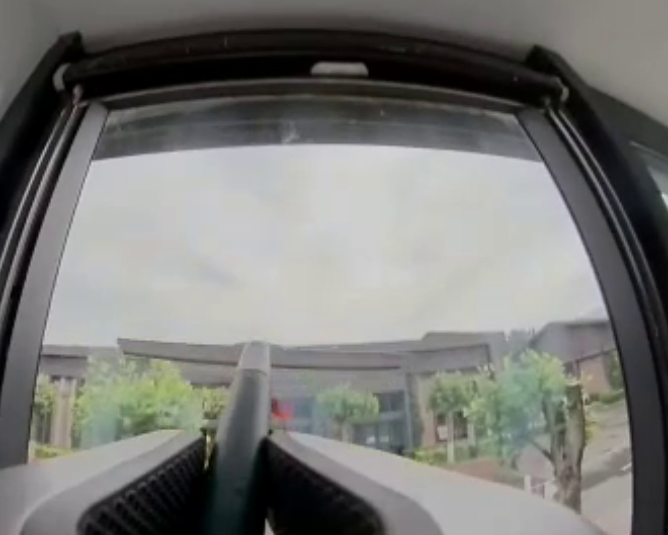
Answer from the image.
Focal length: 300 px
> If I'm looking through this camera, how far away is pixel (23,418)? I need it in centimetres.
17.9 centimetres.
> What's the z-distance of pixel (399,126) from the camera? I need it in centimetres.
49.2 centimetres.
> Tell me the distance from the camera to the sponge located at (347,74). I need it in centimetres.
Not in the image.
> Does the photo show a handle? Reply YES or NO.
YES.
